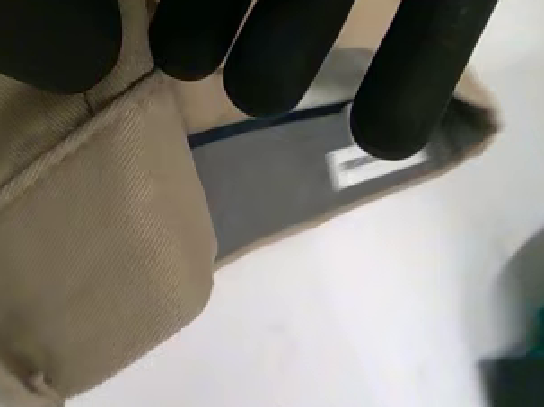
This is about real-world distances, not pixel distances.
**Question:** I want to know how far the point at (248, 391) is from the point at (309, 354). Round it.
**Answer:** 0.04 m

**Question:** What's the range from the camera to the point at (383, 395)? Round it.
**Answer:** 0.31 m

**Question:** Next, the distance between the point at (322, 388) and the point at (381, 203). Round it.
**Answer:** 0.10 m

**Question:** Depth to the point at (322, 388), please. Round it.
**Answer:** 0.28 m

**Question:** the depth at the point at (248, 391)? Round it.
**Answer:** 0.25 m

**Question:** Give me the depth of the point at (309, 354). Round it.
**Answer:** 0.28 m

